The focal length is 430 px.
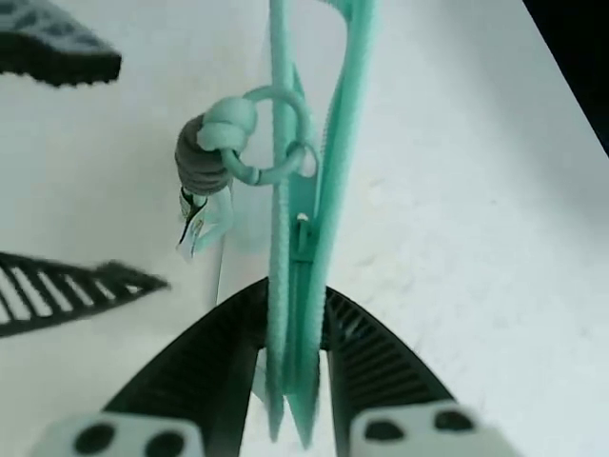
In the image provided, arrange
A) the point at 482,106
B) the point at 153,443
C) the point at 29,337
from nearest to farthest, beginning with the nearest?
the point at 153,443
the point at 29,337
the point at 482,106

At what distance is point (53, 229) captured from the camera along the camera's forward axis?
264mm

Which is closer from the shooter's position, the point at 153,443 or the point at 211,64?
the point at 153,443

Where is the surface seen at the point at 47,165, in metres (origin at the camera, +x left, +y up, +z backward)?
(0.154, 0.035, -0.266)

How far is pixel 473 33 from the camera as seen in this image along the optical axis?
1.160 feet

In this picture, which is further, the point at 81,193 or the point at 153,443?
the point at 81,193

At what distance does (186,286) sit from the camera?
0.282 metres

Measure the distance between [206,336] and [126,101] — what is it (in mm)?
226

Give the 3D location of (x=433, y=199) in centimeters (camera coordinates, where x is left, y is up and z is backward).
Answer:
(-10.4, 1.8, -33.5)

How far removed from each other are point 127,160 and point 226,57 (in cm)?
9.8

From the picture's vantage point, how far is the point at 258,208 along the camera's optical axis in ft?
0.980

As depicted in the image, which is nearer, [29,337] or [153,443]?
[153,443]

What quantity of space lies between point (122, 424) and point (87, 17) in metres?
0.285

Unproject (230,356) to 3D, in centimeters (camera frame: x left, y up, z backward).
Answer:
(1.5, -3.0, -9.6)

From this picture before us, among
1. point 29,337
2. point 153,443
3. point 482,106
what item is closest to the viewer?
point 153,443

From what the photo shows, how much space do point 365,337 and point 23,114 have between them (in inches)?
10.33

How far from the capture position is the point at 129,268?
0.273m

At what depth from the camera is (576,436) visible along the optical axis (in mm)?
353

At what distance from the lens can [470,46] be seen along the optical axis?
0.352 m

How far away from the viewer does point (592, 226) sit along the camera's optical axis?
369 millimetres

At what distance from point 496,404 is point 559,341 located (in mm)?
76

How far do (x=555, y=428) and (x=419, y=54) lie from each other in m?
0.319

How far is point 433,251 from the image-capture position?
33.2cm
